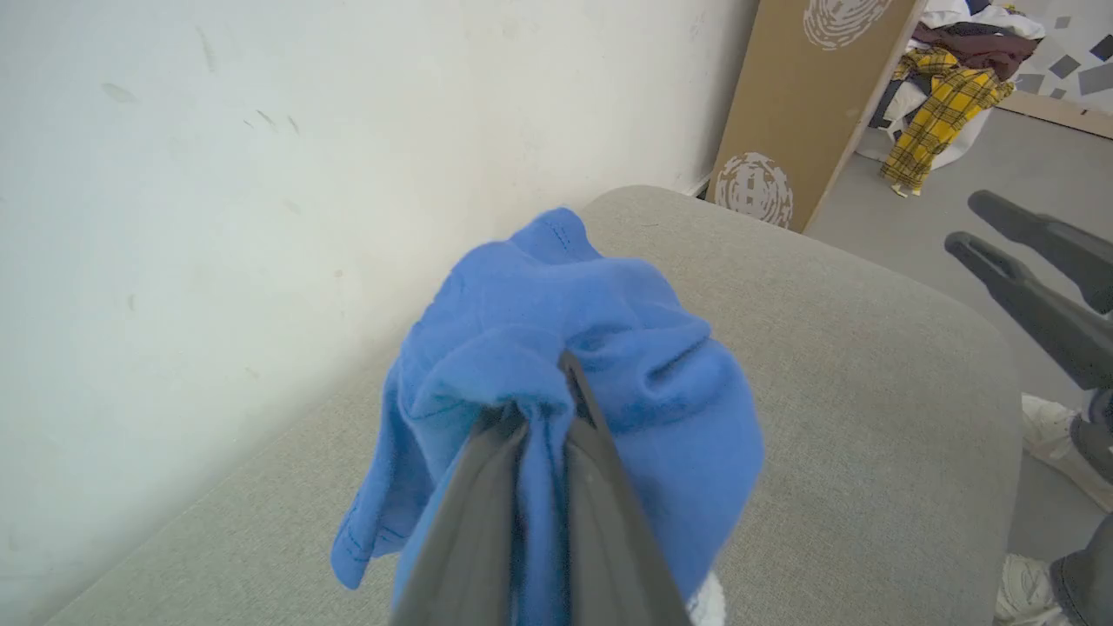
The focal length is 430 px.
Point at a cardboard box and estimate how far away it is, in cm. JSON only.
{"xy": [824, 50], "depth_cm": 76.0}
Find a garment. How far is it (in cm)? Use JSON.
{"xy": [968, 89], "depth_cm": 140.3}
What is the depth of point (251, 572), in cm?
28.9
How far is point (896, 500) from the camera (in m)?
0.309
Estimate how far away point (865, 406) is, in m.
0.364
